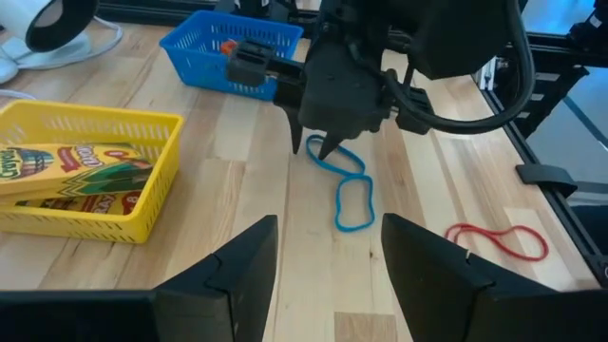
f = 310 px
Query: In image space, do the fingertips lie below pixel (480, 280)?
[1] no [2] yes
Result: 1
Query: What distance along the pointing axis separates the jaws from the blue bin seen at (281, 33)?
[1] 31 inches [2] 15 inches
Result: 2
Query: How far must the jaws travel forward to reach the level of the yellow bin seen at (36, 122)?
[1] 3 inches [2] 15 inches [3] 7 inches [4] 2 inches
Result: 3
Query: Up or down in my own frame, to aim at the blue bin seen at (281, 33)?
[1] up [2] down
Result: 1
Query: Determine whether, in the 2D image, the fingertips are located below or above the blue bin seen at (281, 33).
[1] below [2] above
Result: 1
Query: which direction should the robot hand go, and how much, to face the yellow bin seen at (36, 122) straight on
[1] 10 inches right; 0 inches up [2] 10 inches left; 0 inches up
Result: 2
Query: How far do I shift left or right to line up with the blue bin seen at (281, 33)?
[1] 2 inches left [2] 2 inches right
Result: 1
